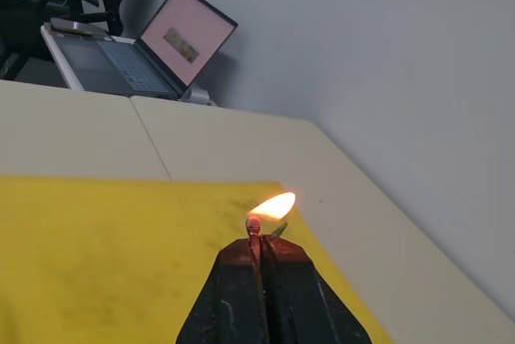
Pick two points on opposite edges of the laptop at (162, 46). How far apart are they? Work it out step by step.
Actual size ~ 38.3 cm
Endpoints: (77, 79), (232, 20)
Size in pixels = sqrt((232 - 77)**2 + (79 - 20)**2) = 166 px
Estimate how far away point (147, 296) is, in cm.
30.3
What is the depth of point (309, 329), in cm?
6.4
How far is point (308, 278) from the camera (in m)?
0.073
